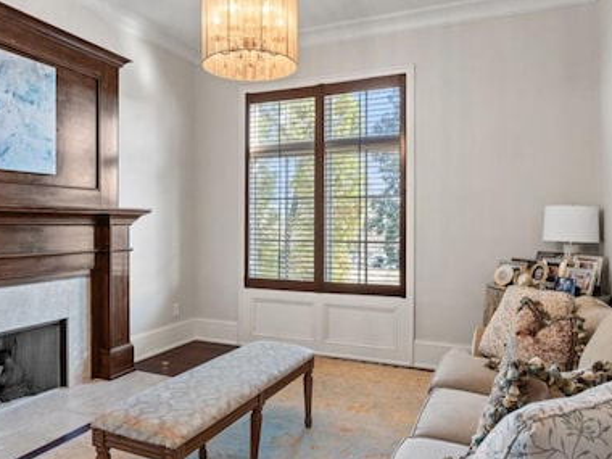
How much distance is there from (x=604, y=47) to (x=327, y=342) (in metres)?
3.26

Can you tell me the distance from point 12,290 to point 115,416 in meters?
1.81

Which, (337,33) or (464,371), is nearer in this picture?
(464,371)

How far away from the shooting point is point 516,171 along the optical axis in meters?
4.00

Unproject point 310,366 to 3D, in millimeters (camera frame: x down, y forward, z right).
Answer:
(822, 2913, 20)

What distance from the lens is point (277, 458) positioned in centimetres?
259

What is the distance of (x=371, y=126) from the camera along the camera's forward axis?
4439 millimetres

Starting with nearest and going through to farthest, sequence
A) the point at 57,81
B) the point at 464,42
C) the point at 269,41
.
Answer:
the point at 269,41
the point at 57,81
the point at 464,42

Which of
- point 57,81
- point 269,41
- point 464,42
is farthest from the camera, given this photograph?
point 464,42

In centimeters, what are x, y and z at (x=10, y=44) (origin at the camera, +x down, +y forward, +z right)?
(-125, 313, -199)

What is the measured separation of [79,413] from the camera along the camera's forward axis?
3168 mm

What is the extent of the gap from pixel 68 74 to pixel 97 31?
1.82 ft

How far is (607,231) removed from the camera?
342 centimetres

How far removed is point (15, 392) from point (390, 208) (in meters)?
3.30

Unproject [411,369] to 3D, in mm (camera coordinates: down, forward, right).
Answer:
(1217, 4250, 911)

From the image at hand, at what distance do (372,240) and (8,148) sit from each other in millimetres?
2979

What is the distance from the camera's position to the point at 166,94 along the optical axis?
15.5ft

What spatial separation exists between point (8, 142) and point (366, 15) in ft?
10.1

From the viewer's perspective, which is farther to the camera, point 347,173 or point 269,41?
point 347,173

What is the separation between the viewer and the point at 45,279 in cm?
345

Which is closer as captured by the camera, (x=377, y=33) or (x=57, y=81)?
(x=57, y=81)

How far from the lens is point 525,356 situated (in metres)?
2.29

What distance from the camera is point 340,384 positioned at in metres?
3.80
